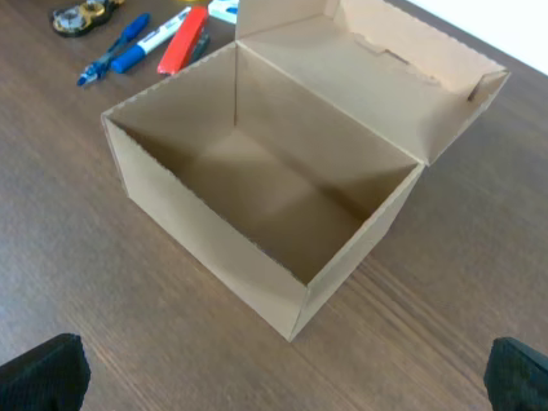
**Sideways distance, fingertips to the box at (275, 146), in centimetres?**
Estimate: 1.4 centimetres to the left.

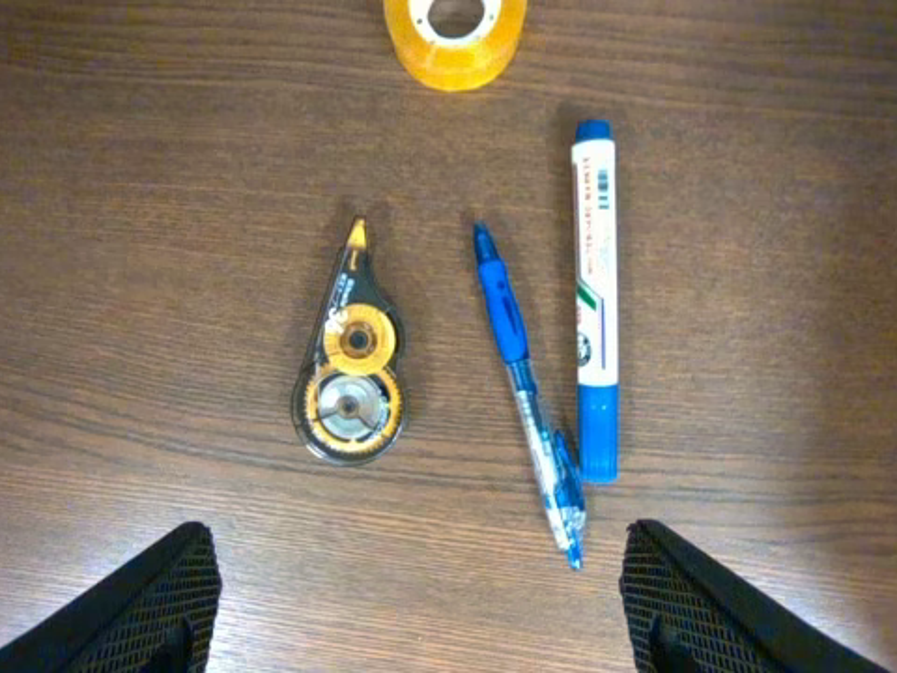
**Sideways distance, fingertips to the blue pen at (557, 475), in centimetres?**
Estimate: 5.3 centimetres to the right.

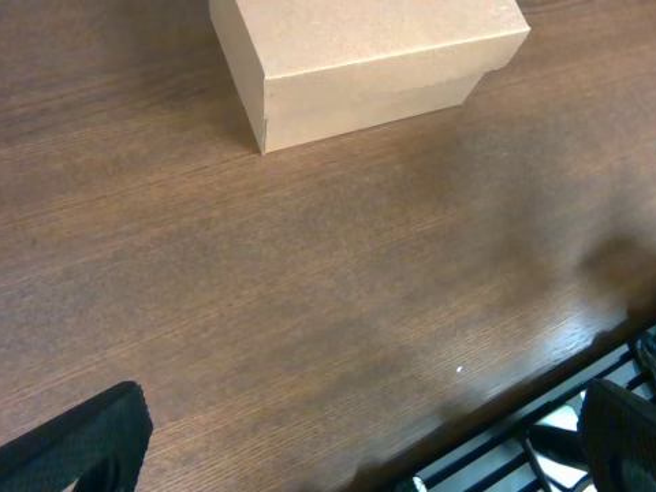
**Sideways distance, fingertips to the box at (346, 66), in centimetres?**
Estimate: 1.4 centimetres to the left.

